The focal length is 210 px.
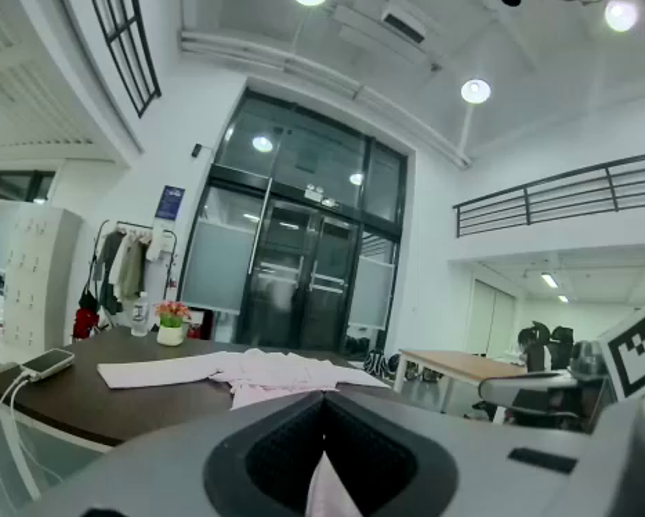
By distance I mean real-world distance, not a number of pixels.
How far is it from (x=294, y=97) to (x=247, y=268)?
320.9 centimetres

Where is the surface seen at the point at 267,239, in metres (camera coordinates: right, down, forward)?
(-0.825, -0.289, 3.092)

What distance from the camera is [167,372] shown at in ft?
1.606

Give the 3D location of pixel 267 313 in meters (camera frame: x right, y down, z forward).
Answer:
(-0.818, 0.797, 2.944)

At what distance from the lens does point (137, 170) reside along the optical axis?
7.293ft

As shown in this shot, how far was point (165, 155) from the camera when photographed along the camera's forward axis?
2.382 meters

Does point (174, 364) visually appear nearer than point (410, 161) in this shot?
Yes

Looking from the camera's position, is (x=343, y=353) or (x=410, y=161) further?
(x=410, y=161)

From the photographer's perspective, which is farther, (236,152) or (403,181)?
(403,181)

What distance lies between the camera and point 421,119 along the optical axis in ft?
12.603

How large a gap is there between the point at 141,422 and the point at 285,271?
287.8 cm

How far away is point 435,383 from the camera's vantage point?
9.438 ft

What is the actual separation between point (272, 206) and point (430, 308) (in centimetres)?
342.6

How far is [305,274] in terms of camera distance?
3238 millimetres

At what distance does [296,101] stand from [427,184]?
119.81 inches

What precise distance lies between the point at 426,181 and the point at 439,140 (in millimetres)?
998

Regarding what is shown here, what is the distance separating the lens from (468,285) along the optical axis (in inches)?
170.53

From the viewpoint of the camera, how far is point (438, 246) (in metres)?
4.007

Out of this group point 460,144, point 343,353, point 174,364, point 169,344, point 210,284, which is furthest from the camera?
point 460,144

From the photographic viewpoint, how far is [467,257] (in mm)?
3662

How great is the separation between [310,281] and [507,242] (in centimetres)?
350.3

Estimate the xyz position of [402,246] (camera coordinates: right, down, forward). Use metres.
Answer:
(1.529, -0.245, 3.889)

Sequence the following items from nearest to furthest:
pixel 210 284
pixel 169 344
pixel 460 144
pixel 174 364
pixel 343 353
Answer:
1. pixel 174 364
2. pixel 169 344
3. pixel 210 284
4. pixel 343 353
5. pixel 460 144
